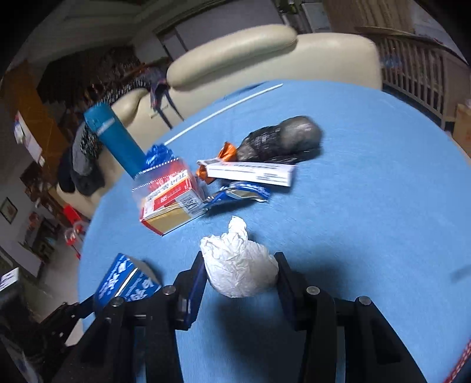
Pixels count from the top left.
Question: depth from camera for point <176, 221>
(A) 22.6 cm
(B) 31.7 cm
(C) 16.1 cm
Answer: A

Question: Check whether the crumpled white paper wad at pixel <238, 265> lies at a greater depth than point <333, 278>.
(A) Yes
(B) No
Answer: B

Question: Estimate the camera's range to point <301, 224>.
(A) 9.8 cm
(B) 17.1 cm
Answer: B

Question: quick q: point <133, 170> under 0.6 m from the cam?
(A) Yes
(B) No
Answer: A

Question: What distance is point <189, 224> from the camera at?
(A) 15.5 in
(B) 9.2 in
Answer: B

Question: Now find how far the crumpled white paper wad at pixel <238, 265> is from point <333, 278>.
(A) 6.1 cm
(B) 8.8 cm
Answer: B

